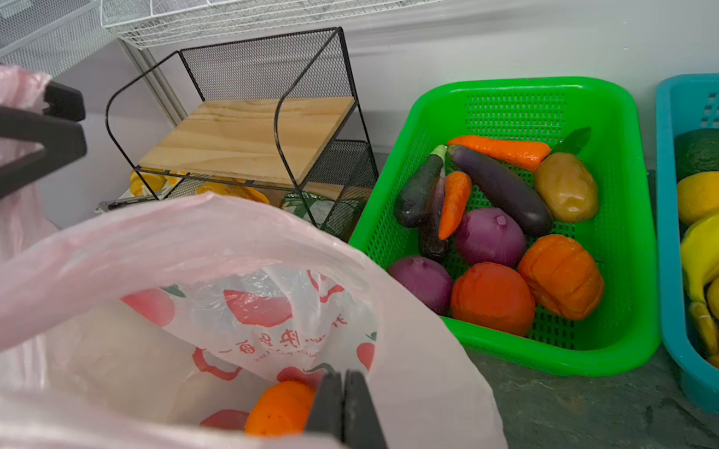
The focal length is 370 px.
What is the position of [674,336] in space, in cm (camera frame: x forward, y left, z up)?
(26.7, -21.0, -6.9)

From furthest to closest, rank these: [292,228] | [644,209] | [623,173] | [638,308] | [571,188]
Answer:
[571,188] > [623,173] > [644,209] > [638,308] > [292,228]

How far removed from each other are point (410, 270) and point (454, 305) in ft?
0.176

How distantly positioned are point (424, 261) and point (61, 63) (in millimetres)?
591

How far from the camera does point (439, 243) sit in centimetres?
43.6

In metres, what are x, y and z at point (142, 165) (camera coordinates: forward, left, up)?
(0.498, 0.307, 0.079)

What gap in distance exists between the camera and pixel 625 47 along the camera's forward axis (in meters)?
0.442

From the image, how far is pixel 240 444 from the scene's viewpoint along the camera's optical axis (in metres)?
0.070

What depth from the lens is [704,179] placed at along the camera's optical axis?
1.251 feet

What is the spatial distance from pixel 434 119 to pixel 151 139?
65.3 centimetres

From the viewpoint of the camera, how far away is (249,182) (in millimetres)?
418

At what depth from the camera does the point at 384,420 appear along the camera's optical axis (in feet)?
0.361

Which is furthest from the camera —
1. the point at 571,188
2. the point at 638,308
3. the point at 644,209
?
the point at 571,188

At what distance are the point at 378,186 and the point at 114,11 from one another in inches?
20.35

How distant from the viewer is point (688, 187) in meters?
0.389

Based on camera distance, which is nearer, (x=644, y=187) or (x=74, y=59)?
(x=644, y=187)

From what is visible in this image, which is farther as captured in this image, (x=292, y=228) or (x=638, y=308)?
(x=638, y=308)

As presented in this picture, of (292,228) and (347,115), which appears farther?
(347,115)

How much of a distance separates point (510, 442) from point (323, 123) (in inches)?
13.79

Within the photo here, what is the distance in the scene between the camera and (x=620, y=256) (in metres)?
0.353

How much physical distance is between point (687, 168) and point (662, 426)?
0.248 metres

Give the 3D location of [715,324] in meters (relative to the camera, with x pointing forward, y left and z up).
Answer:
(0.347, -0.308, -0.079)

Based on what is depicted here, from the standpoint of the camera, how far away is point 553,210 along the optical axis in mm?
439
